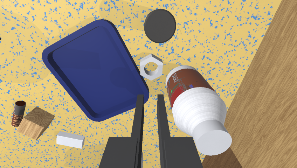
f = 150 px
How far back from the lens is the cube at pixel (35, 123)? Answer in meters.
The camera is 0.238 m from the cube at pixel (35, 123).
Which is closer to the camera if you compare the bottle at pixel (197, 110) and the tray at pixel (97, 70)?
The bottle, by the look of it.
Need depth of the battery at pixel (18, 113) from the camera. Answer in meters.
Around 0.252 m.
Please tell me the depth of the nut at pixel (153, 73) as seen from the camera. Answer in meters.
Estimated at 0.225 m.
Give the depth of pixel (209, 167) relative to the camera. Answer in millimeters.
Depth: 1634 mm.
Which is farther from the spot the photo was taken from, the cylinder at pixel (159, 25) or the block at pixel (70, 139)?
The block lies farther out.
